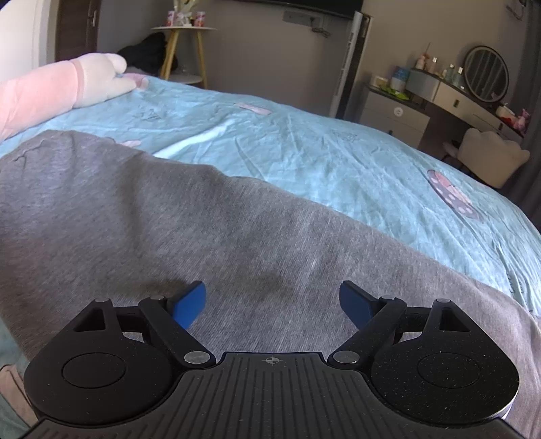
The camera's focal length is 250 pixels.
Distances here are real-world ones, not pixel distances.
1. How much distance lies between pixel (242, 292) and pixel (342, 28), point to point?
1784 millimeters
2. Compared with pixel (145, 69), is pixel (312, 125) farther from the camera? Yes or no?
No
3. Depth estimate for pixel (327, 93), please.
1539 millimeters
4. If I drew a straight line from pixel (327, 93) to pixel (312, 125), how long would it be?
1335 millimeters
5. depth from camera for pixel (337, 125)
510 millimeters
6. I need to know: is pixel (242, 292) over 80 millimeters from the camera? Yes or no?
Yes
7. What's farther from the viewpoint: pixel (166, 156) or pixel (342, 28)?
Pixel (342, 28)
